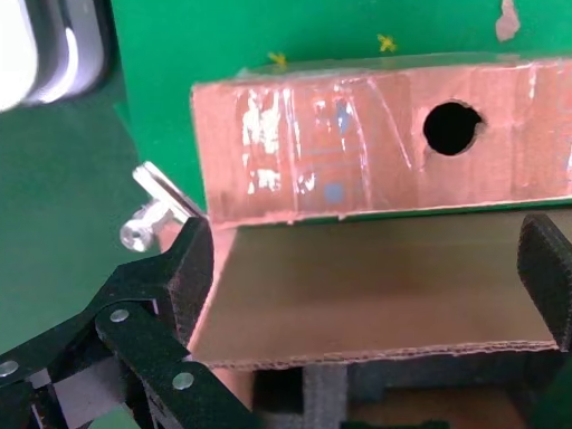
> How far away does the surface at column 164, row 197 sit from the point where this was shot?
42.1 centimeters
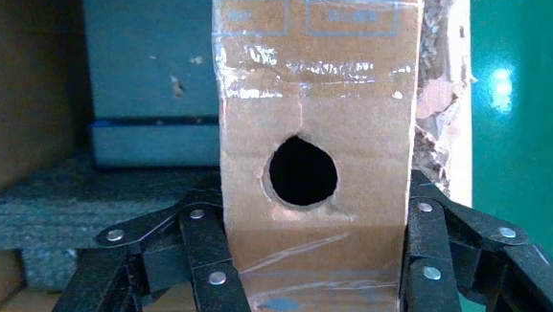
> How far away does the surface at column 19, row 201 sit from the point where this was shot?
31.0 centimeters
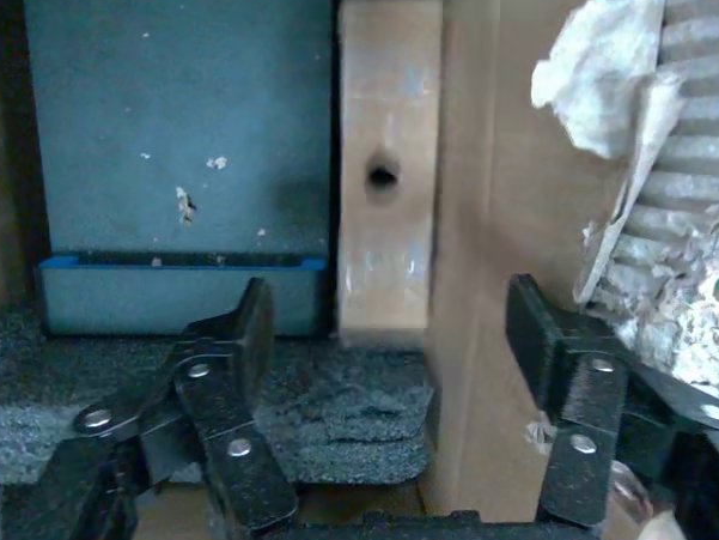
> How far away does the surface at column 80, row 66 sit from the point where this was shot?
26.4 centimeters
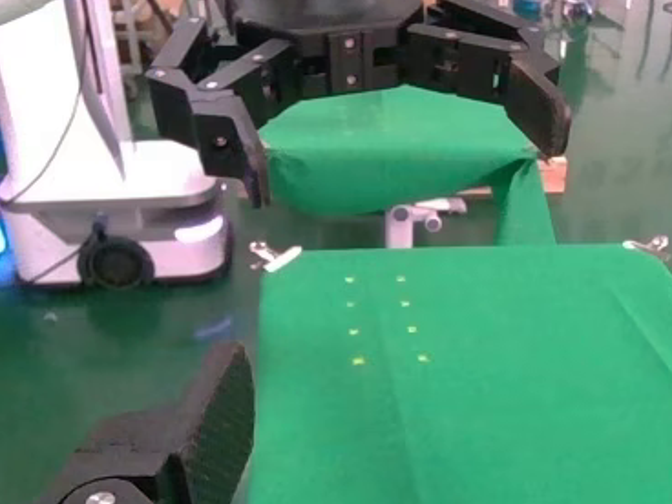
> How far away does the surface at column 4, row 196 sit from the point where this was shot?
192.2 centimeters
